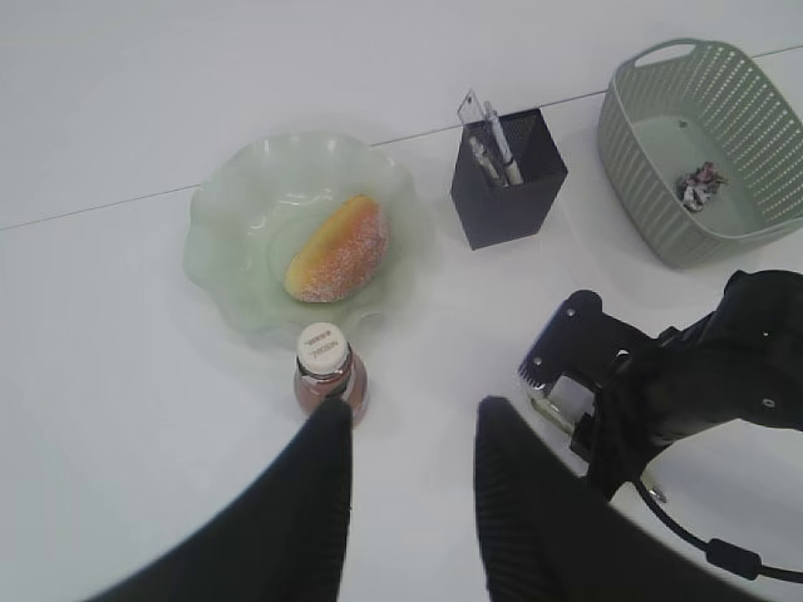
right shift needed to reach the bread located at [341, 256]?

no

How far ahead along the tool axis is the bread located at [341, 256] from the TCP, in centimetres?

It's 40.7 cm.

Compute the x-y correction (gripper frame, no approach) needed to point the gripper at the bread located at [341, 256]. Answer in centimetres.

The gripper should go 5.8 cm left and 10.0 cm down.

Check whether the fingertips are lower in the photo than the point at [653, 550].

No.

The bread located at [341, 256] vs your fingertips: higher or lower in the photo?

The bread located at [341, 256] is higher in the photo.

